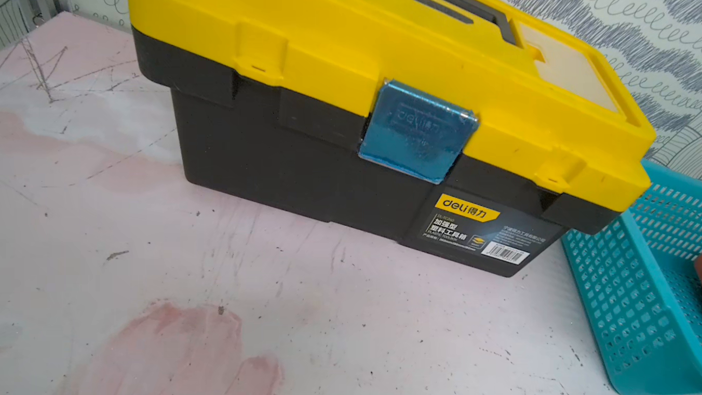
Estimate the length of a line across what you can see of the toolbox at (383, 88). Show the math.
Physical size ~ 33.6 cm
Opposite edges: (130, 13), (641, 166)
Apparent size = sqrt((641 - 130)**2 + (166 - 13)**2) = 533 px
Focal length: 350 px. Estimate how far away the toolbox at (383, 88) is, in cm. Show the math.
Depth = focal length * physical size / apparent size = 350 * 33.6 / 533 = 22.1 cm
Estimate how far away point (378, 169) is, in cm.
27.0
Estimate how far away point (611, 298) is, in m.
0.34
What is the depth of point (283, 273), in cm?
28.9
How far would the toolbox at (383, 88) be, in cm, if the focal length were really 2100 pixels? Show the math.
Depth = focal length * physical size / apparent size = 2100 * 33.6 / 533 = 132.4 cm
